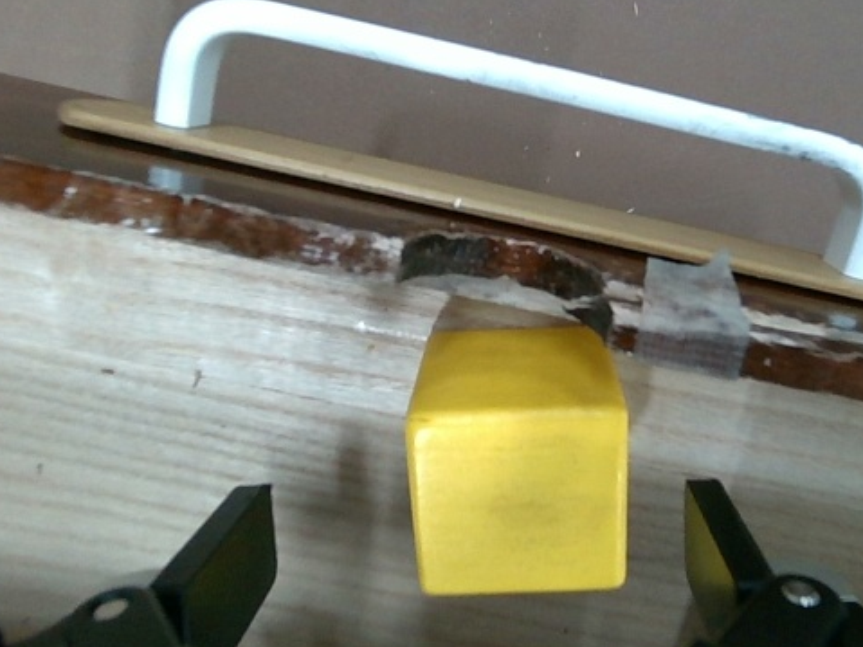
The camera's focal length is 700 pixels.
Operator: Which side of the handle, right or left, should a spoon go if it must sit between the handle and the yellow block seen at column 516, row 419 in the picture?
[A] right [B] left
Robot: [A] right
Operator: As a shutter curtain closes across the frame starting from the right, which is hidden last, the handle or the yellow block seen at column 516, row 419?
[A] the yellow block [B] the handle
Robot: [B] the handle
